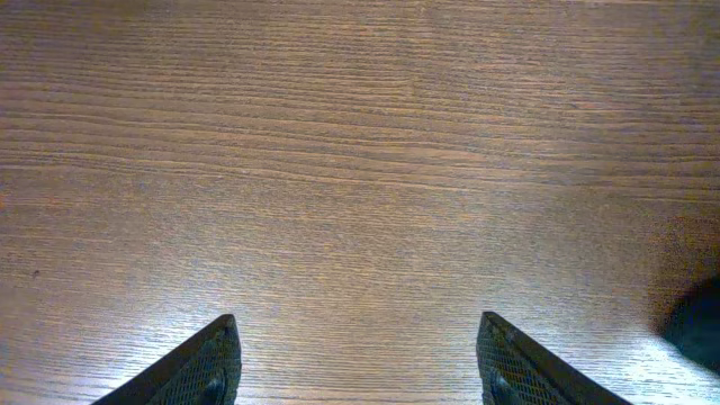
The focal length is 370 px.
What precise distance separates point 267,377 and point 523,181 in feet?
0.677

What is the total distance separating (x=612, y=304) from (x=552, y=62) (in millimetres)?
150

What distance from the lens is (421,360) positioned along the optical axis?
0.235m

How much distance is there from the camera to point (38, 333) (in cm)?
24.7

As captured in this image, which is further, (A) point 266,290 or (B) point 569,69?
(A) point 266,290

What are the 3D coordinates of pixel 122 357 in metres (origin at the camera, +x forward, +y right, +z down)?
(0.247, -0.163, 0.105)

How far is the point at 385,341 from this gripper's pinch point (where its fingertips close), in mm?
151

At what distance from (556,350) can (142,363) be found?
0.274 meters

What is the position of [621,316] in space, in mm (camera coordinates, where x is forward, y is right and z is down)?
(223, 161, 70)

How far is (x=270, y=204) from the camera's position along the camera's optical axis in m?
0.224

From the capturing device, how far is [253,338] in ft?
0.784

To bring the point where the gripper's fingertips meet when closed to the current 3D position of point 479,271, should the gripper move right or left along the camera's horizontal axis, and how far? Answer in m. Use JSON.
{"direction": "right", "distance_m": 0.073}

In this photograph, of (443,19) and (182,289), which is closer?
(443,19)

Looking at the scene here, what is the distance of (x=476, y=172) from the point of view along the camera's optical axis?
0.214 meters

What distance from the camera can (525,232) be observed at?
21.8 centimetres

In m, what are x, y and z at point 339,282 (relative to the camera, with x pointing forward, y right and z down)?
(0.230, -0.014, 0.050)

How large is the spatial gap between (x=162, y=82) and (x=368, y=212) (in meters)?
0.145

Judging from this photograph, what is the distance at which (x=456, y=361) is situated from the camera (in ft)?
0.768

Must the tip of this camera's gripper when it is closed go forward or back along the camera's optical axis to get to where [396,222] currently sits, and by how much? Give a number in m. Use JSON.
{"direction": "forward", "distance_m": 0.126}

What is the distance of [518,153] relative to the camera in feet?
0.692

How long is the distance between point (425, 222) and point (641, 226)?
5.01 inches

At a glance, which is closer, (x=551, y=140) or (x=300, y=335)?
(x=551, y=140)

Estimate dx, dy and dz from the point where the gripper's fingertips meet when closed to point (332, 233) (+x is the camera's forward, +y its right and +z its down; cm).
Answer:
(12.9, -1.7, -1.5)

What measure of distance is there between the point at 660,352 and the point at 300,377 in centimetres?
22.9

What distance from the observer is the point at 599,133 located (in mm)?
206
